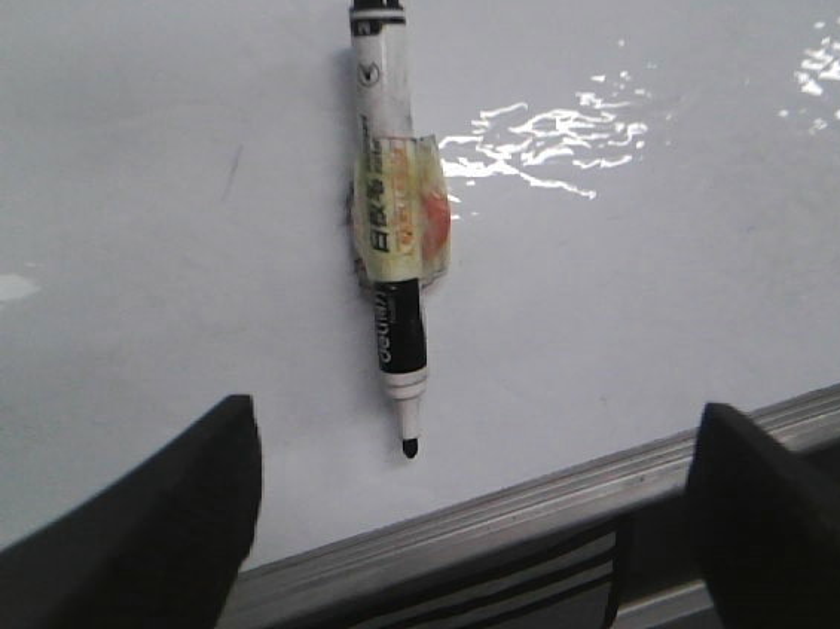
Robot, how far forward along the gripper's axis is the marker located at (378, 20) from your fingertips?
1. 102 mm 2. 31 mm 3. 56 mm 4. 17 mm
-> 1
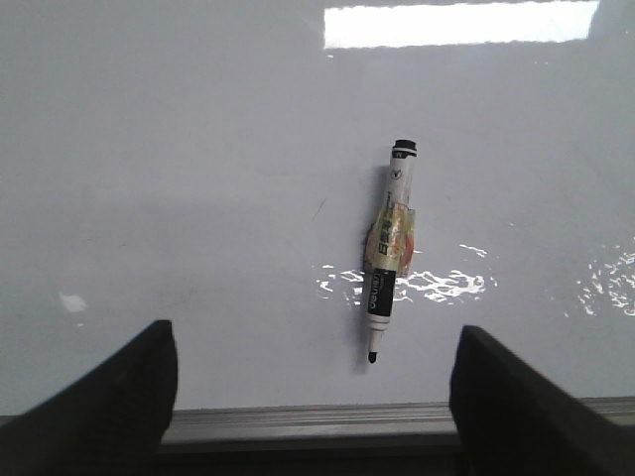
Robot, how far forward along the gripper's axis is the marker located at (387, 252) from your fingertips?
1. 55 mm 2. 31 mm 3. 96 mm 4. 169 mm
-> 4
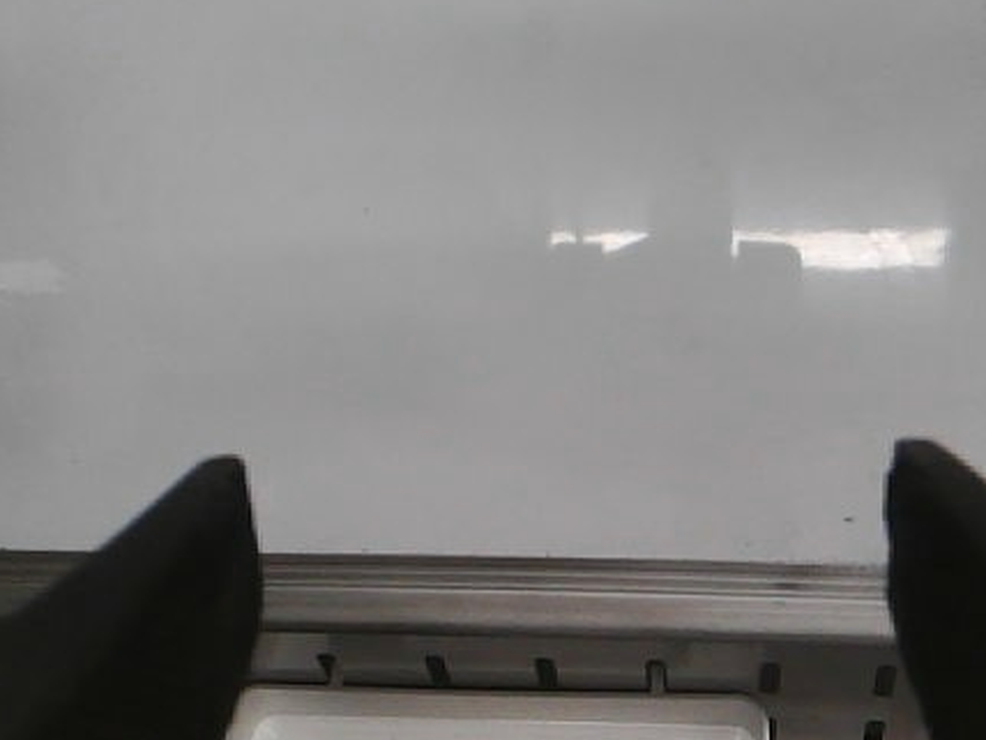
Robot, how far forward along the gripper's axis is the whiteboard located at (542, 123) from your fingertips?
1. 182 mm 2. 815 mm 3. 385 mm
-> 1
